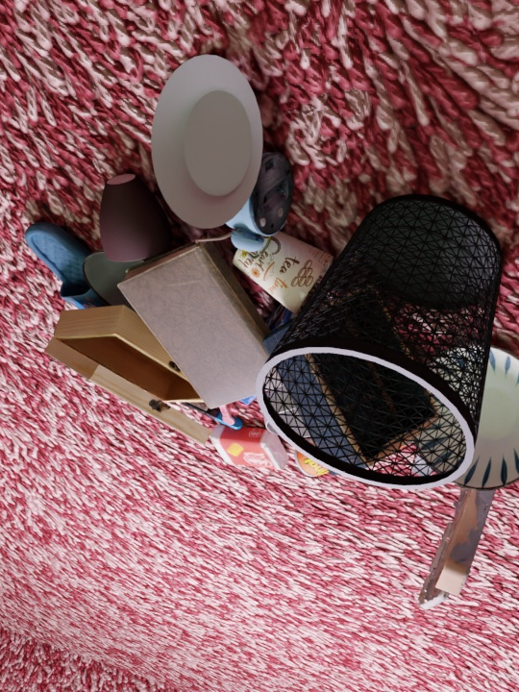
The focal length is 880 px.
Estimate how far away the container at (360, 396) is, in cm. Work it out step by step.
Edge pixels: (371, 284), (371, 481)
Actual size parallel to the image plane: about 23.2 cm
Size in the image = 481 - 284 = 197 px
Depth = focal length * actual size / size in the image = 880 * 23.2 / 197 = 103.6 cm
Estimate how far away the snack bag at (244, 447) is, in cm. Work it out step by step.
Edge pixels: (211, 443), (286, 450)
Actual size parallel to the image plane: about 12.2 cm
Size in the image = sqrt((286 - 211)^2 + (450 - 443)^2) = 75 px
Depth = focal length * actual size / size in the image = 880 * 12.2 / 75 = 143.1 cm
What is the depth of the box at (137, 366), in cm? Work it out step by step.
Edge pixels: (52, 337), (210, 431)
Actual size parallel to the image plane: about 26.3 cm
Size in the image = sqrt((210 - 52)^2 + (431 - 337)^2) = 184 px
Depth = focal length * actual size / size in the image = 880 * 26.3 / 184 = 125.8 cm
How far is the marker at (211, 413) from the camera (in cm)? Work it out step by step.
Edge pixels: (185, 402), (242, 427)
Actual size parallel to the image plane: about 10.2 cm
Size in the image = sqrt((242 - 185)^2 + (427 - 402)^2) = 62 px
Depth = focal length * actual size / size in the image = 880 * 10.2 / 62 = 144.8 cm
